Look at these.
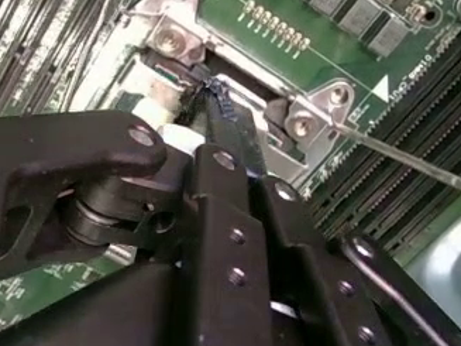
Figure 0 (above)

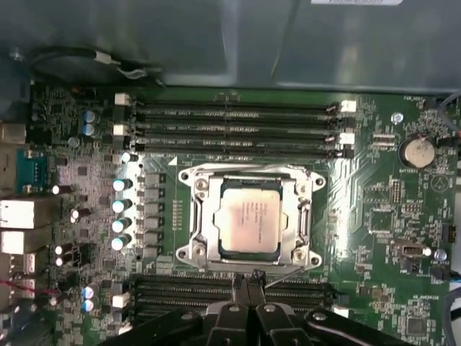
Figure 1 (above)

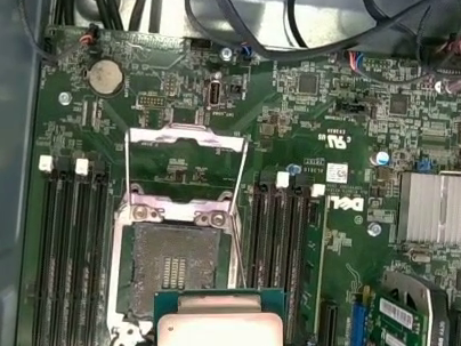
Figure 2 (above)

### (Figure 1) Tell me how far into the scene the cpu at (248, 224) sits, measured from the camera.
~19.7 centimetres.

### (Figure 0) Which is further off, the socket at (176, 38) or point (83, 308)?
The socket at (176, 38).

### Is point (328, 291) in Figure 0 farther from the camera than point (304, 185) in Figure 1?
Nope.

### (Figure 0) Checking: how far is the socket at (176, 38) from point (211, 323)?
~10.0 centimetres.

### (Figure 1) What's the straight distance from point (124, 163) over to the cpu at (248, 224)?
~10.0 centimetres.

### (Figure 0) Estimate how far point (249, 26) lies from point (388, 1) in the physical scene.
~3.9 centimetres.

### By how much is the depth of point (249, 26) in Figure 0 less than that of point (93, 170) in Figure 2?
9.3 centimetres.

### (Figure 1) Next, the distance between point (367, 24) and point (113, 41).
~11.8 centimetres.

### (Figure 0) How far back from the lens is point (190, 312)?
~7.5 centimetres.

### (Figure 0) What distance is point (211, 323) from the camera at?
~7.4 centimetres.

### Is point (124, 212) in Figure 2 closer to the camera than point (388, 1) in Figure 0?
Nope.

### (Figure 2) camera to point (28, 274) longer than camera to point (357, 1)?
Nope.

